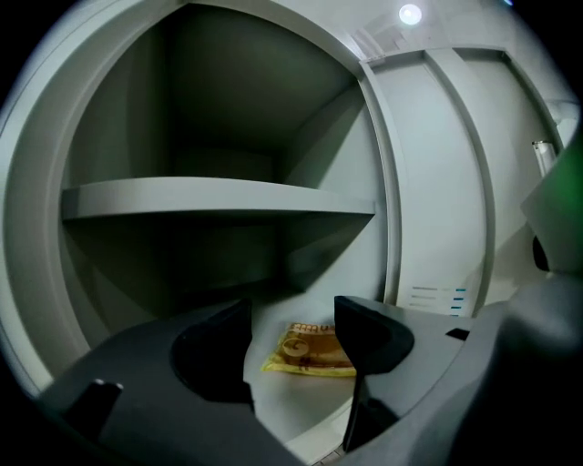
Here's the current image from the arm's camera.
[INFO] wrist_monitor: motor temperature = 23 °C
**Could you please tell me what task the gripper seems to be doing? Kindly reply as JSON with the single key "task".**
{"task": "picking up or placing an item in a cabinet"}

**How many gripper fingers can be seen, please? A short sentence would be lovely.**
There are two gripper fingers in view.

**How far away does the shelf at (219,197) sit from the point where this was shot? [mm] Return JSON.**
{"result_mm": 76}

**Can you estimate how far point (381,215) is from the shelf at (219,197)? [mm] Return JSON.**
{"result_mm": 197}

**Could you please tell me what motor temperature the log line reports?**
23 °C

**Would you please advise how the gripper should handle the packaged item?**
Grip it gently, without crushing it.

